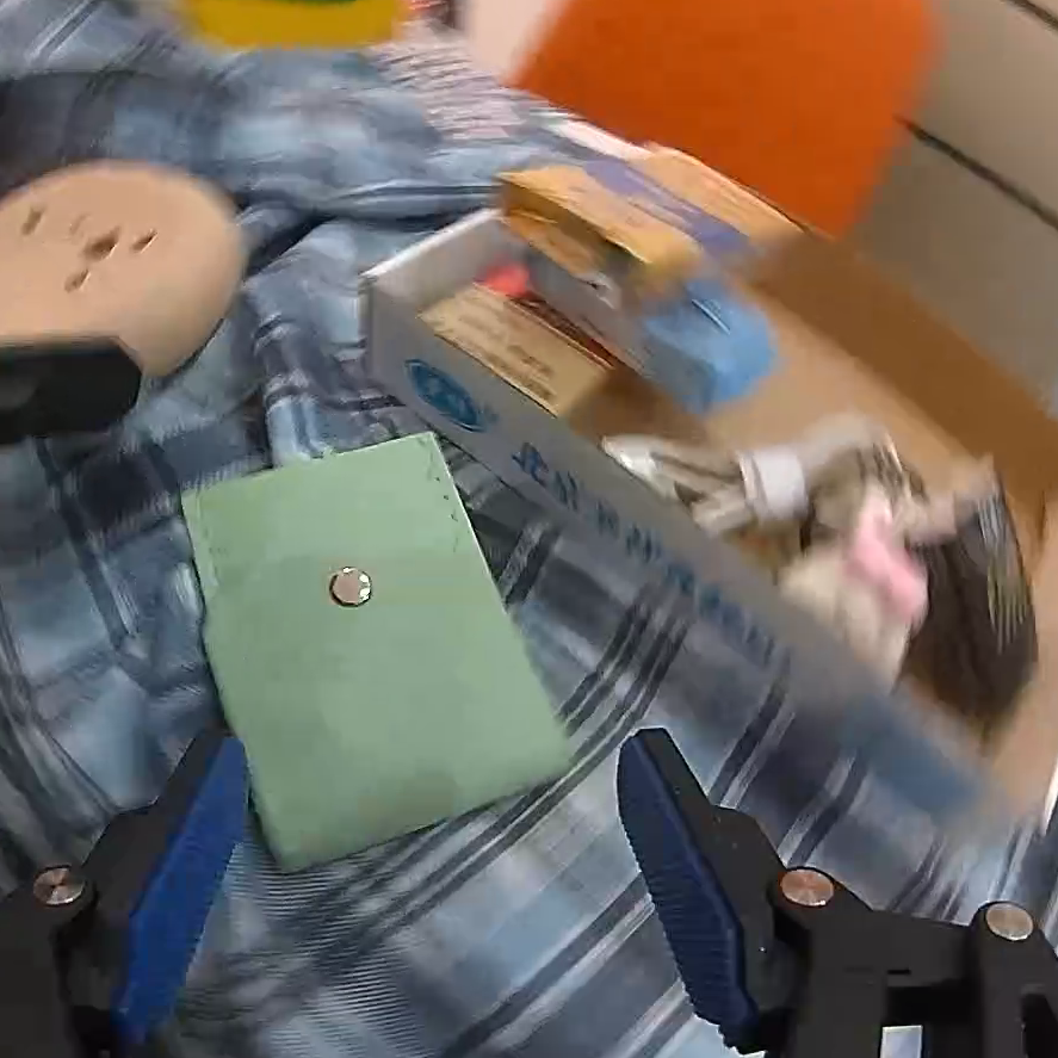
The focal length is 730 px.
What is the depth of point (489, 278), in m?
0.238
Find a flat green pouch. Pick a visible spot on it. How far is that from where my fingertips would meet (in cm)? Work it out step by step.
Where the fingertips would meet: at (439, 752), depth: about 12.9 cm
Flat green pouch: at (370, 654), depth: about 17.0 cm
Ahead = object depth - fingertip depth = 17.0 - 12.9 = 4.1 cm
Right of the fingertips: about -1.6 cm
Down from the fingertips: about -1.2 cm
Straight-line distance = sqrt(ahead^2 + right^2 + down^2) = sqrt(4.1^2 + (-1.6)^2 + (-1.2)^2) = 4.6 cm
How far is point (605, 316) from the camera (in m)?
0.212
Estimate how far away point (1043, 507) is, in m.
0.231
